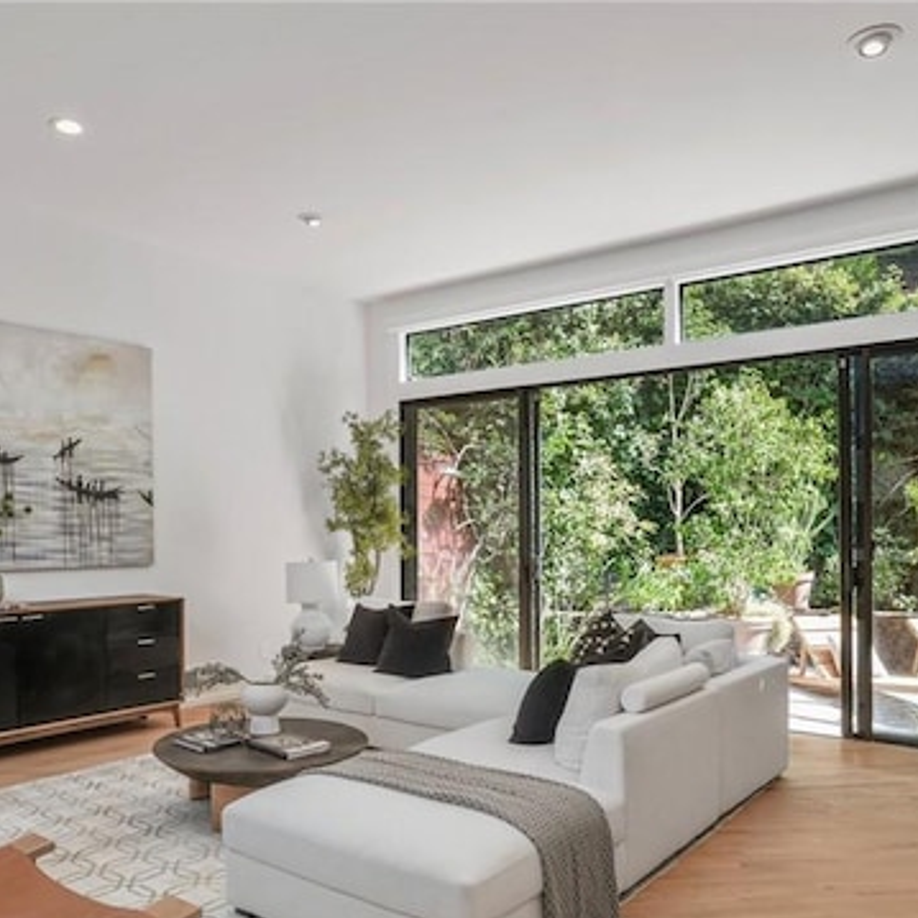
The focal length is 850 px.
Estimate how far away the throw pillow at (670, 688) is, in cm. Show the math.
Edges: (621, 705), (710, 673)
True span: about 36.1 cm
Apparent span = sqrt((710 - 621)^2 + (705 - 673)^2) = 95 px
Distance = focal length * true span / apparent span = 850 * 36.1 / 95 = 323.0 cm
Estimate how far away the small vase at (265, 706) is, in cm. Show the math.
Edges: (264, 682), (264, 736)
True span: about 24.0 cm
Apparent span = 736 - 682 = 54 px
Distance = focal length * true span / apparent span = 850 * 24.0 / 54 = 377.8 cm
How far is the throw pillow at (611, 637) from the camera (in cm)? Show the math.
Edges: (577, 637), (653, 637)
True span: about 35.1 cm
Apparent span = 653 - 577 = 76 px
Distance = focal length * true span / apparent span = 850 * 35.1 / 76 = 392.6 cm
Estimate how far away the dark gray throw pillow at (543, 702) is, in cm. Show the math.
Edges: (558, 658), (528, 746)
True span: about 37.6 cm
Apparent span = sqrt((558 - 528)^2 + (746 - 658)^2) = 93 px
Distance = focal length * true span / apparent span = 850 * 37.6 / 93 = 343.7 cm
